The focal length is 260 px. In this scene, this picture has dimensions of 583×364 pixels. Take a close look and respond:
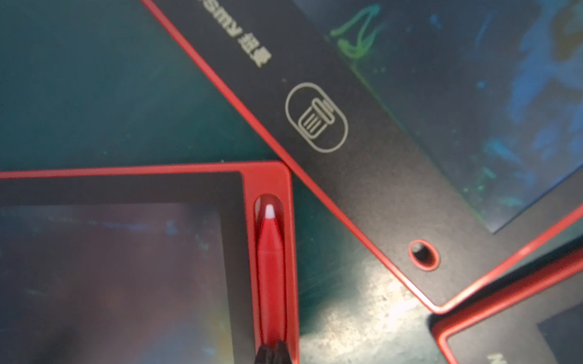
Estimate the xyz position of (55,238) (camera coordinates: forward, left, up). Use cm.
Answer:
(8.9, 8.9, -2.0)

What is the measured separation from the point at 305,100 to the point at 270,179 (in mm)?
25

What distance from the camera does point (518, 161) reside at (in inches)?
3.05

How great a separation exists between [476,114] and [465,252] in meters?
0.04

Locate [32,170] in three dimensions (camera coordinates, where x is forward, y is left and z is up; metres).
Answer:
(0.086, 0.094, 0.004)

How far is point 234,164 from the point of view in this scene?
3.21 inches

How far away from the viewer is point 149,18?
7.6 cm

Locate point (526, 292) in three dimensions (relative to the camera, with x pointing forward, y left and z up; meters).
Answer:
(0.084, -0.073, -0.033)

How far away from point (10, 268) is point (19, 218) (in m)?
0.02

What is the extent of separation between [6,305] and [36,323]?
0.01 meters

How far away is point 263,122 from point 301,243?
0.128 ft

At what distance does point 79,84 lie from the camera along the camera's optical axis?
80 millimetres

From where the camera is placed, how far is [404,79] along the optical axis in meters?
0.07

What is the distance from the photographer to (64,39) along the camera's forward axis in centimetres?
7.8

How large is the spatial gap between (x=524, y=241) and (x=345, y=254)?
0.05m

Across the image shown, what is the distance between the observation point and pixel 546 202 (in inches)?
3.11

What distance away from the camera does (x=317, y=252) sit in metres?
0.09

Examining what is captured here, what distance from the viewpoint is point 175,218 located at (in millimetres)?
86
